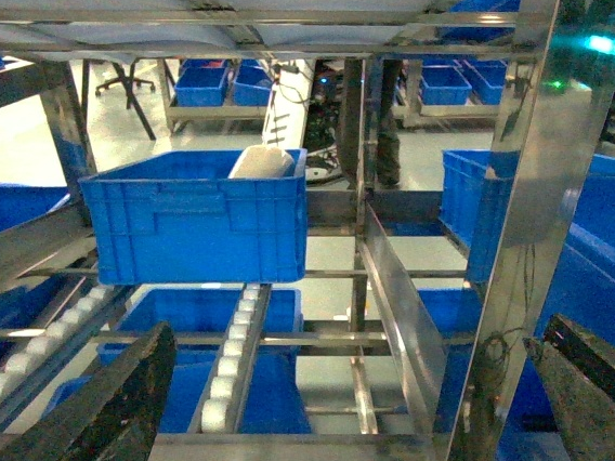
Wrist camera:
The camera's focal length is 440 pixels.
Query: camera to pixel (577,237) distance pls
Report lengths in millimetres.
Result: 364 millimetres or so.
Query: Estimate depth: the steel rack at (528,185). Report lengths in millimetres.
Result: The camera is 226 millimetres from the steel rack at (528,185).
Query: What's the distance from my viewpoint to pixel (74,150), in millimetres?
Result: Estimated at 968 millimetres.
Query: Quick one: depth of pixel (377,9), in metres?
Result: The camera is 0.416 metres from pixel (377,9).
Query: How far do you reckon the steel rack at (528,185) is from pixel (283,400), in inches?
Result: ~34.2 inches
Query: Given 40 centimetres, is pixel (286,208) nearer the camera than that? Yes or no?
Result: No.
